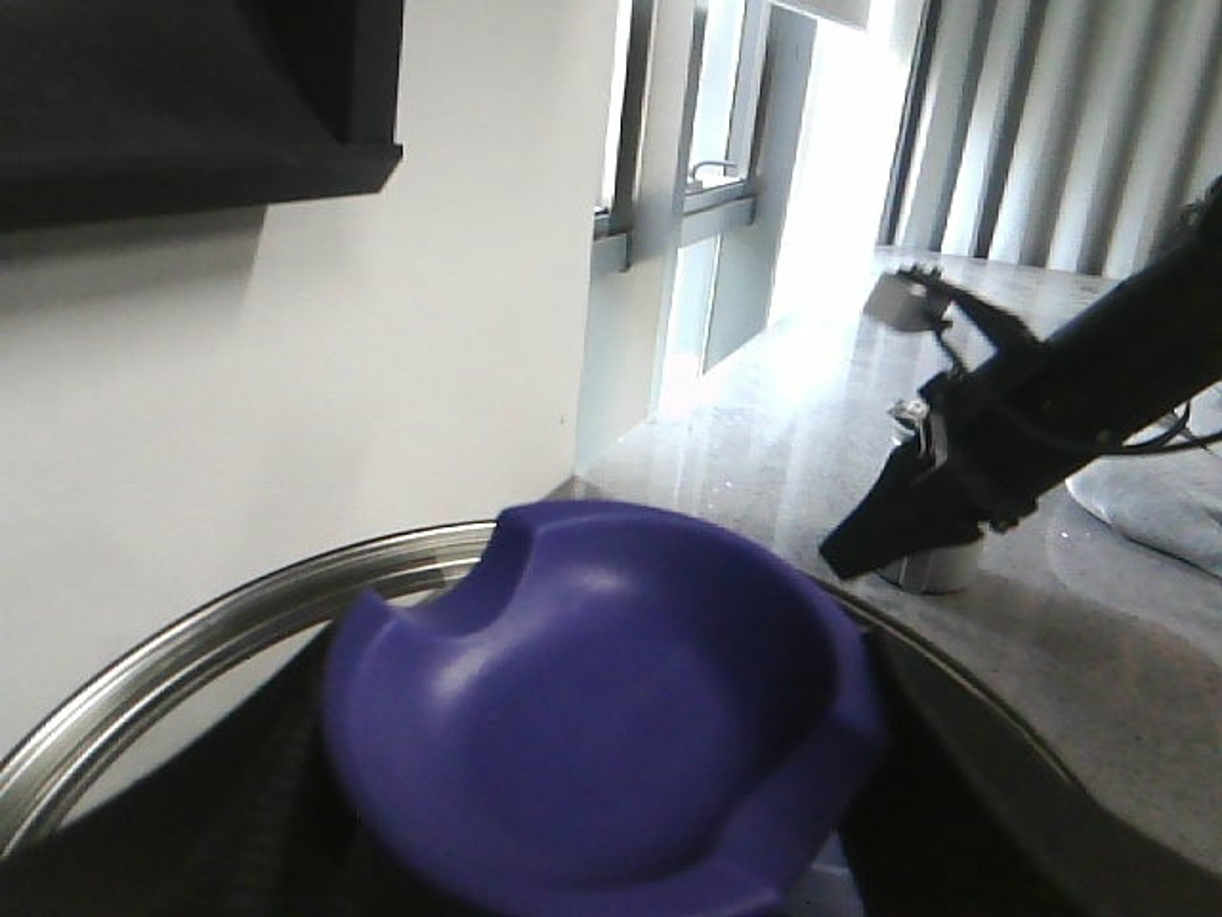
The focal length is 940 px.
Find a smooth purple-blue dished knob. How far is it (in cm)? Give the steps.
Pixel: (631, 725)
Edges: (325, 709), (879, 709)
Span in pixels = 879 - 325 = 554 px
Physical span ≈ 5.5 cm
Distance = focal length · physical span / span in pixels = 940 · 5.5 / 554 = 9.3 cm
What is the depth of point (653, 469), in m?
0.905
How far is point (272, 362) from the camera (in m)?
0.479
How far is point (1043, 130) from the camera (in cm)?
224.8
